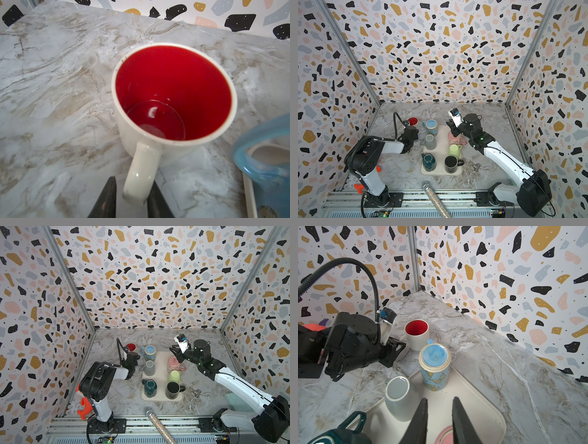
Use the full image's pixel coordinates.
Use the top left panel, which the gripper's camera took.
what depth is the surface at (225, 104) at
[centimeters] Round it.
Roughly 9 cm.
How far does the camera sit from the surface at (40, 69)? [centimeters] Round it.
Depth: 18 cm.
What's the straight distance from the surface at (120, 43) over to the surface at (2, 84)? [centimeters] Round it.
~20 cm
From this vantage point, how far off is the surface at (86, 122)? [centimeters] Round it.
15 cm.
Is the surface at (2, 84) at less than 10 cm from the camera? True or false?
False
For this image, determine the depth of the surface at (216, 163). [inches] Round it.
Estimated at 6 in.
